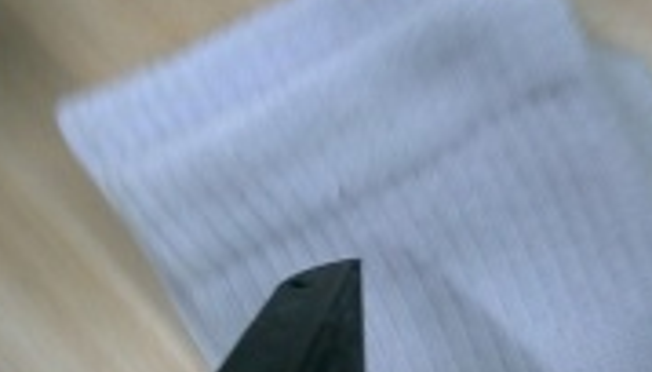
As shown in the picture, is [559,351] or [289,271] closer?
[559,351]

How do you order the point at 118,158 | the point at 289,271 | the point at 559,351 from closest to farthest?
the point at 559,351
the point at 289,271
the point at 118,158

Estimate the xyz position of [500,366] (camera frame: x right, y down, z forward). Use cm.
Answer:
(2.7, 2.7, 11.7)

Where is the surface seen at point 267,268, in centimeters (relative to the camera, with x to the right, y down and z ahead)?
(-1.0, 1.4, 14.2)

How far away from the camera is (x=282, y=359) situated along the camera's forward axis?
7.5cm

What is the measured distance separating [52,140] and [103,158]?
0.53 inches

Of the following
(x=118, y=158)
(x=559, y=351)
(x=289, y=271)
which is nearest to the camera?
(x=559, y=351)

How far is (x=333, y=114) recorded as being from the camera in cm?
14.4

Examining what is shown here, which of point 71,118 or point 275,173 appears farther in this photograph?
point 71,118

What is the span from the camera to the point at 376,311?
0.416 ft

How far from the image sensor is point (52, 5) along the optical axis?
174 millimetres

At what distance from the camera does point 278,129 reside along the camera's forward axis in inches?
5.75

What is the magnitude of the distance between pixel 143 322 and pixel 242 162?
0.034m

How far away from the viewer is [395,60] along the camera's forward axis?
14.4 centimetres

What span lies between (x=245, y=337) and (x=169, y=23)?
98mm

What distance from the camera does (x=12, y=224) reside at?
0.163 meters

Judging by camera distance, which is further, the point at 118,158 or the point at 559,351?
the point at 118,158

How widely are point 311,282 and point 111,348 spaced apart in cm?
6.9

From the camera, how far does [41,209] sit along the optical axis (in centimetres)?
16.2

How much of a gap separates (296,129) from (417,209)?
2.9cm

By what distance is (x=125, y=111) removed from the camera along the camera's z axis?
0.521ft

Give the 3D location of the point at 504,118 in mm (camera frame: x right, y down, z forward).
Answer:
(30, -11, 132)

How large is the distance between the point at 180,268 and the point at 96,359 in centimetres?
2.2
